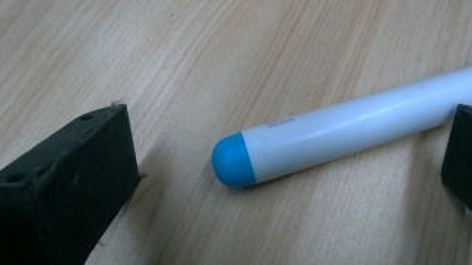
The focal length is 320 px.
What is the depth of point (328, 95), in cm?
10.6
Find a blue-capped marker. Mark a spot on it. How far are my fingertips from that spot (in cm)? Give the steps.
Where the fingertips would meet: pixel (294, 131), depth ≈ 11.2 cm
Blue-capped marker: pixel (278, 148), depth ≈ 8.4 cm
Ahead = object depth - fingertip depth = 8.4 - 11.2 = -2.8 cm
Right of the fingertips ≈ -0.7 cm
Down from the fingertips ≈ 0.4 cm
Total distance = √(ahead² + right² + down²) = √((-2.8)² + (-0.7)² + 0.4²) = 2.9 cm
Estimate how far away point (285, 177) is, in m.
0.10
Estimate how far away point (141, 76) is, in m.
0.11
